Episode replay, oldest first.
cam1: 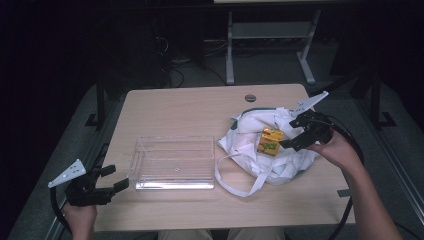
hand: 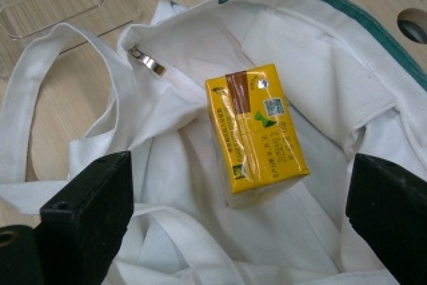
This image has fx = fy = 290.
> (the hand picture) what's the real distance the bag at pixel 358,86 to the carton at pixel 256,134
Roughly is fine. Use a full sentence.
distance from the bag at pixel 358,86 to the carton at pixel 256,134 is roughly 119 millimeters
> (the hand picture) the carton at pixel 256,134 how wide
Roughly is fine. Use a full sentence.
The carton at pixel 256,134 measures 39 millimeters across.
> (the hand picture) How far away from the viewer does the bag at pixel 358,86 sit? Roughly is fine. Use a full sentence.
The bag at pixel 358,86 appears at a camera distance of 218 millimeters.
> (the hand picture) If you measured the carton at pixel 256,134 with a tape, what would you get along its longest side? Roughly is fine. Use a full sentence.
End to end, the carton at pixel 256,134 spans about 61 millimeters.
